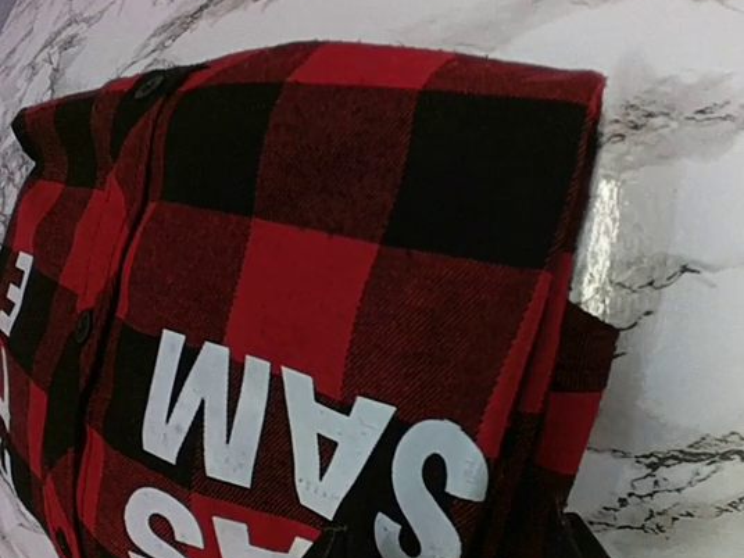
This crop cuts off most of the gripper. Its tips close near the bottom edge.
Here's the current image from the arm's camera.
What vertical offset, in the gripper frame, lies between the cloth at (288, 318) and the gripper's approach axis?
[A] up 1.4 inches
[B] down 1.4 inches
[A] up 1.4 inches
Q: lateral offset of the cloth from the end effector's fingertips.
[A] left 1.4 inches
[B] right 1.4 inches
[A] left 1.4 inches
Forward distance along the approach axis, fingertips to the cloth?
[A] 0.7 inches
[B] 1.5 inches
[B] 1.5 inches
